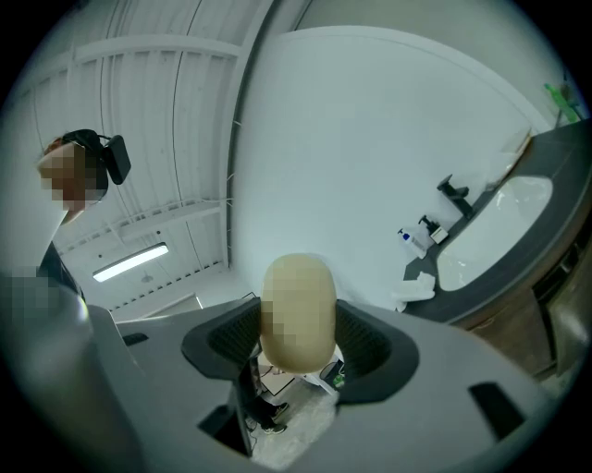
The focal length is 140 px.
(1) What's the depth of point 310,338 in this frame?
[a] 3.1 in [b] 5.2 in [c] 9.0 in
Solution: [a] 3.1 in
(2) In this image, which is closer: point 276,176 or point 345,174?
[a] point 345,174 [b] point 276,176
Solution: [a] point 345,174
(3) Now find how far point 341,188 is from point 310,338.
[a] 7.3 in [b] 14.8 in [c] 30.0 in [d] 60.6 in
Solution: [c] 30.0 in
(4) Which lies at the greater depth: point 244,280 or point 252,246?
[a] point 244,280 [b] point 252,246
Solution: [a] point 244,280
(5) distance camera point 341,188
[a] 28.6 in [b] 17.6 in [c] 46.4 in
Solution: [a] 28.6 in
(6) Range to point 391,262?
[a] 12.9 in [b] 25.4 in
Solution: [b] 25.4 in
